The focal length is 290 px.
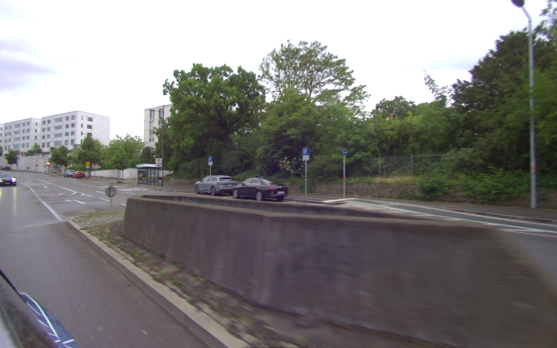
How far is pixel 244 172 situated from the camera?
3448 cm

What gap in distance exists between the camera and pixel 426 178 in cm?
1948

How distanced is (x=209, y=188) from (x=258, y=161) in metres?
7.99

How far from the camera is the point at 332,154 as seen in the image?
22.1m

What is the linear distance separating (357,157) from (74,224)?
55.7ft

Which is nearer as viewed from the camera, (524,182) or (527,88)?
(527,88)

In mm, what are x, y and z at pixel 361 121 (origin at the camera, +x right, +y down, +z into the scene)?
(6428, -3648, 21216)

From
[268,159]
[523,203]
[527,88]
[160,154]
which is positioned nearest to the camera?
[527,88]

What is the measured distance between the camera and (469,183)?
46.8ft

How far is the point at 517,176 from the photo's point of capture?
1478cm

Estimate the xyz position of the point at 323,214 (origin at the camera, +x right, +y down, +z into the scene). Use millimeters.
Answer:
(2066, 1677, 12007)

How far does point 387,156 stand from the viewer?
22.5m

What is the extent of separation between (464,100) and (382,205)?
8732 millimetres

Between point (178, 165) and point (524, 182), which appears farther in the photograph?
point (178, 165)

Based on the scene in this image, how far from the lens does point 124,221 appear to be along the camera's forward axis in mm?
8915

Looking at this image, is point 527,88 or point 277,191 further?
point 277,191

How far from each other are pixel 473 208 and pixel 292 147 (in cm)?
1623

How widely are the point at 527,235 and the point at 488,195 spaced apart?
291 inches

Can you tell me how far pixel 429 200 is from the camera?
51.8 ft

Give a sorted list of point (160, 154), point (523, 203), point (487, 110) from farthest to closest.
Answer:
1. point (160, 154)
2. point (487, 110)
3. point (523, 203)

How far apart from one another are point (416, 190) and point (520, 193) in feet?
15.3

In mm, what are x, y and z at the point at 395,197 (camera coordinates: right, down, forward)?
(7317, 1416, 17410)

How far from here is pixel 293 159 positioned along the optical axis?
2714 cm
